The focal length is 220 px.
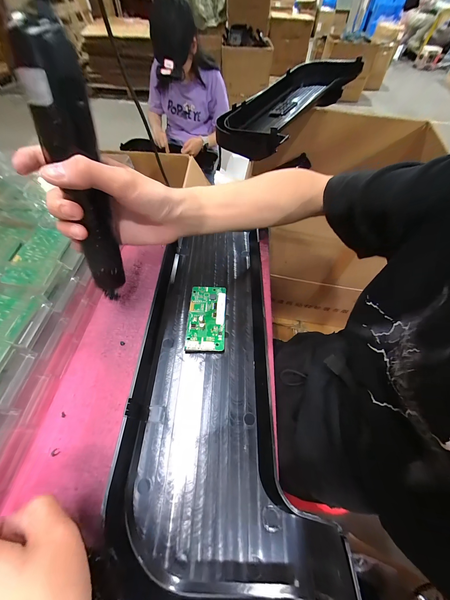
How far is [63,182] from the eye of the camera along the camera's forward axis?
163 millimetres

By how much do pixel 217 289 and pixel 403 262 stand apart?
0.769 feet

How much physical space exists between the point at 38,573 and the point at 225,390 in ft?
0.567

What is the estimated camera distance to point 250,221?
292 millimetres

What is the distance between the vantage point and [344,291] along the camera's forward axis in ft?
2.316

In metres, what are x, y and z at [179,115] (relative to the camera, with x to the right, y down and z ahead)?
(-0.256, -1.046, 1.269)

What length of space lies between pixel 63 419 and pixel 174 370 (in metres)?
0.122

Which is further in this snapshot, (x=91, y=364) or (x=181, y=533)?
(x=91, y=364)

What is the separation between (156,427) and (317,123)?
2.935ft

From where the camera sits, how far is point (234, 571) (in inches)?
7.01

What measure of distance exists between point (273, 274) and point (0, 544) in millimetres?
673

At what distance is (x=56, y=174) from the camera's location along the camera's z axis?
0.160 meters

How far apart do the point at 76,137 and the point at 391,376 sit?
0.422 meters

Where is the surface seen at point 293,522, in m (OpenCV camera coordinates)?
(0.059, 0.190, 0.191)

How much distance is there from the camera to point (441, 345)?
0.228 m

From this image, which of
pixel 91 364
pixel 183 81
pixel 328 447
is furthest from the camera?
pixel 183 81

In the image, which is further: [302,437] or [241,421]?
[302,437]

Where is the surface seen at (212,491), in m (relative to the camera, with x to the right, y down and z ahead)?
(-0.012, 0.177, 0.207)

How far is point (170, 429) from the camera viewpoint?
0.230 meters

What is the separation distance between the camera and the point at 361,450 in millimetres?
348

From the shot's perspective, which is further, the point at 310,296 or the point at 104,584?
the point at 310,296

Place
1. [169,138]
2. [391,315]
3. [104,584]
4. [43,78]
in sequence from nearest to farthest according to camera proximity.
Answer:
1. [43,78]
2. [104,584]
3. [391,315]
4. [169,138]

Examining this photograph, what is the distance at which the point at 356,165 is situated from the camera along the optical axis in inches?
31.27
